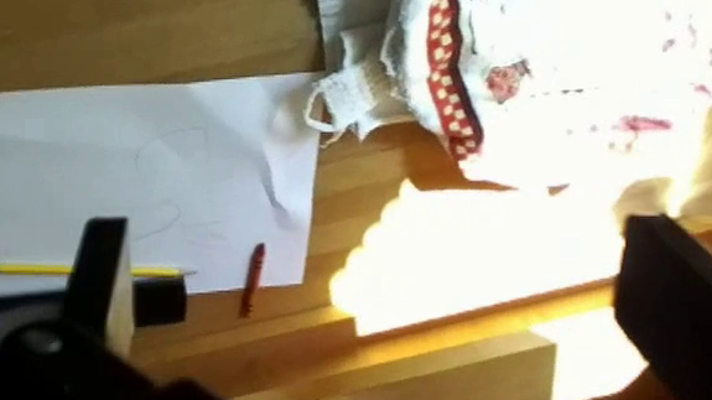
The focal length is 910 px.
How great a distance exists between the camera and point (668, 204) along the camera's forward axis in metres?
0.850

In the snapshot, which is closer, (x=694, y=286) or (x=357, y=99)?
(x=694, y=286)

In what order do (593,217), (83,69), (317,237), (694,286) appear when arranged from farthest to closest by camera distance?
1. (593,217)
2. (317,237)
3. (83,69)
4. (694,286)

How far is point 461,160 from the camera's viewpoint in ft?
2.244

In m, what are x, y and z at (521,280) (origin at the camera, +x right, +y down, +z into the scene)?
(0.147, 0.072, 0.873)

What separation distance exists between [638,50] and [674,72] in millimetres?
36

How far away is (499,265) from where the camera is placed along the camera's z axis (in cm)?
84.9

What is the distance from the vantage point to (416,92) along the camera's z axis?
628 millimetres

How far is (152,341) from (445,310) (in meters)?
0.271

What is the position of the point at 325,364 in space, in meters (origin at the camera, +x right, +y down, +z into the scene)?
(-0.032, 0.155, 0.879)

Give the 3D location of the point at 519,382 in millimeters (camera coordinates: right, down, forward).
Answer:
(113, 128, 686)

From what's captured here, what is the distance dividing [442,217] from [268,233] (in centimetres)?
15.1

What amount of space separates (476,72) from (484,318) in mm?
323

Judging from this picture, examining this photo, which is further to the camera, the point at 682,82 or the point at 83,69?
the point at 682,82

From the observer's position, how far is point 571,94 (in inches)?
27.99

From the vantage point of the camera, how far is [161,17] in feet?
1.910

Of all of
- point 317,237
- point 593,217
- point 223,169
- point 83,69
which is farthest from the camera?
point 593,217

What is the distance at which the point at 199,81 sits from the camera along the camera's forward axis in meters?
0.622

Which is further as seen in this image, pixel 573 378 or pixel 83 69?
pixel 573 378

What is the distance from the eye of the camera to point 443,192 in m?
0.768

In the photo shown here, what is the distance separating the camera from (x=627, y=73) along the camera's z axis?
716mm

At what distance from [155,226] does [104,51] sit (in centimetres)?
16.4

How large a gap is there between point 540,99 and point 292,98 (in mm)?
182
